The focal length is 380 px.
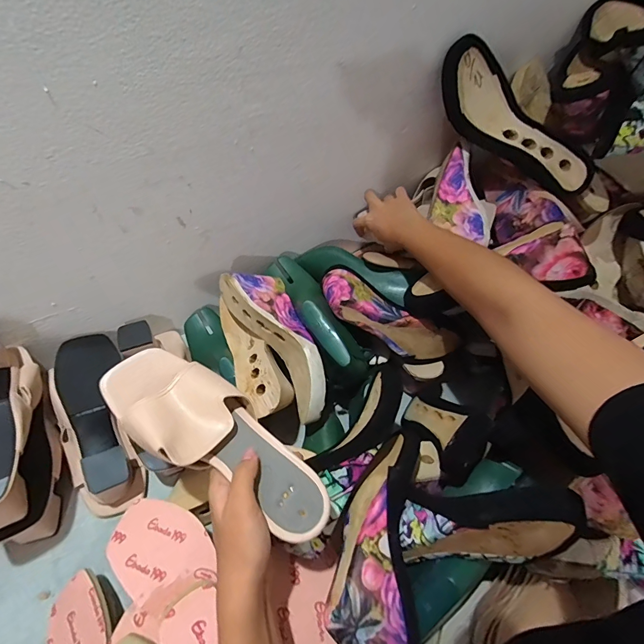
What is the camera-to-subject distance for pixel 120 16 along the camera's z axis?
0.325m

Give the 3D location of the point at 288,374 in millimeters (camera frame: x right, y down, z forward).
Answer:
(-49, 77, 557)

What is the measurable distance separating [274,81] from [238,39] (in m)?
0.056

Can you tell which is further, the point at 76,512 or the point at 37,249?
the point at 76,512

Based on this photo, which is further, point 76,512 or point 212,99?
point 76,512

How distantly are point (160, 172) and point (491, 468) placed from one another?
1.683ft

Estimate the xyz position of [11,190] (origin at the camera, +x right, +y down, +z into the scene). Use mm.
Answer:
(-317, -134, 385)

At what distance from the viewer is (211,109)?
16.40 inches

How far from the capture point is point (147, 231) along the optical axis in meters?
0.499

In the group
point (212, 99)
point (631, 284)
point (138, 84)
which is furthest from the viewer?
point (631, 284)

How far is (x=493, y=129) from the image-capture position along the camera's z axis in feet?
1.697

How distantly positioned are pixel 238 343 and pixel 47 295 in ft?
0.845

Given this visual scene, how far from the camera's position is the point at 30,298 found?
491mm

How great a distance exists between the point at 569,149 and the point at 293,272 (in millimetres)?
414

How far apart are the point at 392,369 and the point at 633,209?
41.3 cm

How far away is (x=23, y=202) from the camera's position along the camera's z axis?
39.8 centimetres

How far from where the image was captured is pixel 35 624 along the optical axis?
44.3 cm

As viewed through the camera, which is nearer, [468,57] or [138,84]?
[138,84]

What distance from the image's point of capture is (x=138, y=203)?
0.461m

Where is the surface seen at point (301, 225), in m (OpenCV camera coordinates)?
(-0.034, -0.159, 0.625)

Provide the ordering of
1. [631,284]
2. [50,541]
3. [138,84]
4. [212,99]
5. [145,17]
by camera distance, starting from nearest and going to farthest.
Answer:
[145,17] < [138,84] < [212,99] < [50,541] < [631,284]

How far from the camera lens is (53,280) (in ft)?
1.596

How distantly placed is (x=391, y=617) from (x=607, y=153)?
1.893 feet
